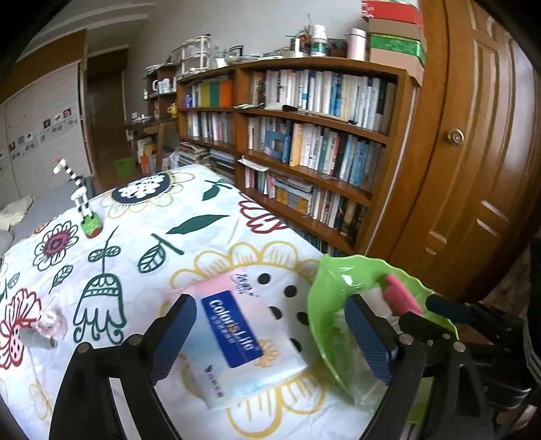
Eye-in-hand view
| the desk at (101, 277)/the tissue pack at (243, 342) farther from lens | the desk |
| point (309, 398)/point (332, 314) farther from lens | point (332, 314) |
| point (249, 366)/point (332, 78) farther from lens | point (332, 78) |
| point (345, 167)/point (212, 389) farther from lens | point (345, 167) |
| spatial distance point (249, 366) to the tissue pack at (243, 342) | 21 mm |
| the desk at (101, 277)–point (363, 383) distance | 353 mm |
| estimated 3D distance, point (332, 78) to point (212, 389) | 955 mm |
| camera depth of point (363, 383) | 132 mm |
